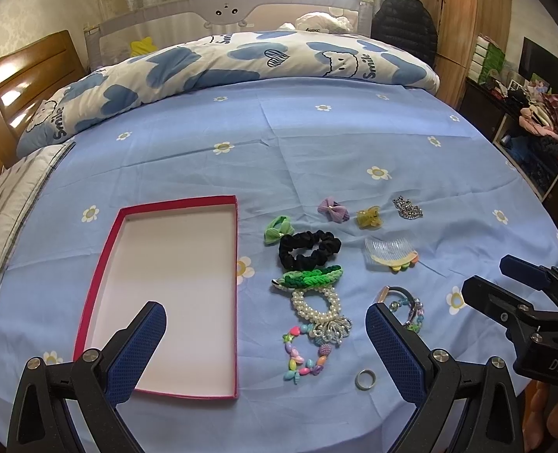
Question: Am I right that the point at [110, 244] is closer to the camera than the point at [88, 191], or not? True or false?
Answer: true

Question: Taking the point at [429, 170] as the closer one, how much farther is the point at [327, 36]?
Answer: 38.2 cm

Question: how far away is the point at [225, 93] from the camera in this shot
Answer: 70.7 cm

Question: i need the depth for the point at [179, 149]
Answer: 49.7 cm

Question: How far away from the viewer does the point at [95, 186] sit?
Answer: 42.6 cm

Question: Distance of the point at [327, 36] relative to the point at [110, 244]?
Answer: 118.0 cm

